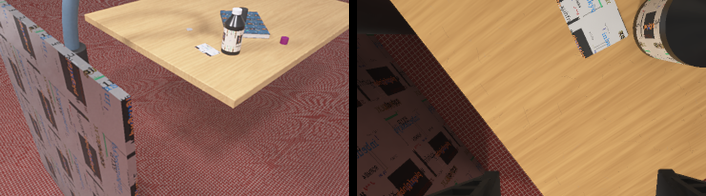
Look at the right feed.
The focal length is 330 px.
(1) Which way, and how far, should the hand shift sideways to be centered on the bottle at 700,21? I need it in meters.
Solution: It's 0.09 m to the right.
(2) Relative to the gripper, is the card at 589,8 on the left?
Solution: no
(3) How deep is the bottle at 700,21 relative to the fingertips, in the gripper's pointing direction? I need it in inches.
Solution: Looks like 4 in.
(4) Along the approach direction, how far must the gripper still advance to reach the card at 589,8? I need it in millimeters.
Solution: About 240 mm along the axis.
